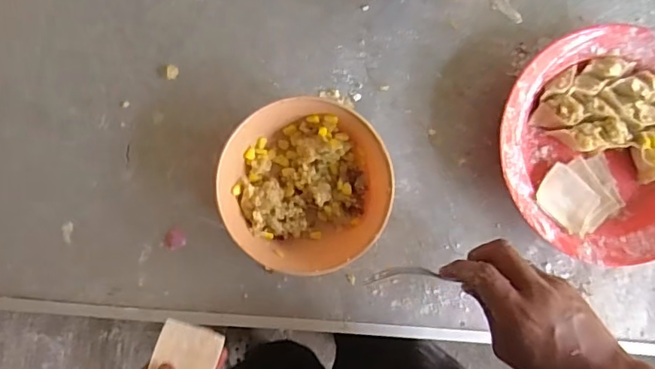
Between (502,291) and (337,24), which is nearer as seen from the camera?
(502,291)

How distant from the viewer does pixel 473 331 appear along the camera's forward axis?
19.38 inches

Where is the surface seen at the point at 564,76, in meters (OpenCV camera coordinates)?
(0.214, -0.099, 0.490)

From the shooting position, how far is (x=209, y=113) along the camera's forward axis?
0.478m

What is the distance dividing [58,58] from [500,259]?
41.9cm

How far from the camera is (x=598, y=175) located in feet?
1.664

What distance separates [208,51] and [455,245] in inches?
11.40

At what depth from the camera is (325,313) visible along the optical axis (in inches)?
19.25

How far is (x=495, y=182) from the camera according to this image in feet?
1.648

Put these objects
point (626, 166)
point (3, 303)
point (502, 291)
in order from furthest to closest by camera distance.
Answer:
point (626, 166), point (3, 303), point (502, 291)

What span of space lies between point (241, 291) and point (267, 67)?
20.7 cm

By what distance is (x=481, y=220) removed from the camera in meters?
0.499

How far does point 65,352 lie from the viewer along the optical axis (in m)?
1.166

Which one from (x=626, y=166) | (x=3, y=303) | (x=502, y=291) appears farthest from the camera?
(x=626, y=166)

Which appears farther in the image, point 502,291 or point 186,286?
point 186,286

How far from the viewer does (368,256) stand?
490 millimetres

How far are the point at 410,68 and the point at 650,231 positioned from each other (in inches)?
10.37

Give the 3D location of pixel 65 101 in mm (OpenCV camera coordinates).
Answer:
(-236, -75, 466)

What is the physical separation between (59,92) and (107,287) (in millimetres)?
181

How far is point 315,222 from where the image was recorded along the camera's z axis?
1.556 ft

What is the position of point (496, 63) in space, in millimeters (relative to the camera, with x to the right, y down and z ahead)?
(158, -114, 503)

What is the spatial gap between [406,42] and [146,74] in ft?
0.791
